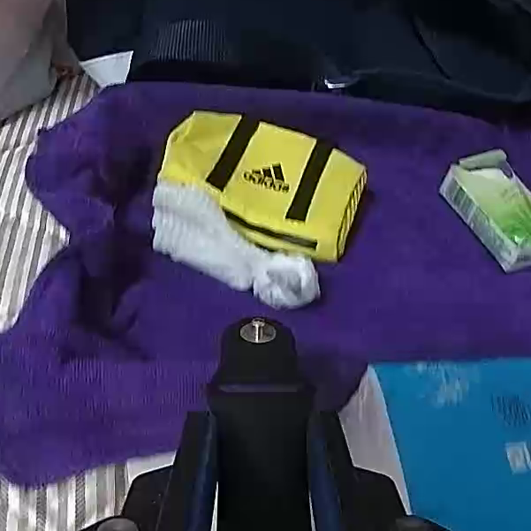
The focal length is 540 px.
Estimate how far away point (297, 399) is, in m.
0.127
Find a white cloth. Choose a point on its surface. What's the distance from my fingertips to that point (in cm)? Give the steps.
Where the fingertips would meet: at (258, 430), depth ≈ 13.1 cm
White cloth: at (192, 228), depth ≈ 24.6 cm
Ahead = object depth − fingertip depth = 24.6 − 13.1 = 11.5 cm
Right of the fingertips ≈ -3.0 cm
Down from the fingertips ≈ -6.3 cm
Straight-line distance = √(ahead² + right² + down²) = √(11.5² + (-3.0)² + (-6.3)²) = 13.5 cm
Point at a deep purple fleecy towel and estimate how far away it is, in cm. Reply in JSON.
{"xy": [103, 363], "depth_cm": 18.6}
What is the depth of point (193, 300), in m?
0.253
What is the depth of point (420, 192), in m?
0.333
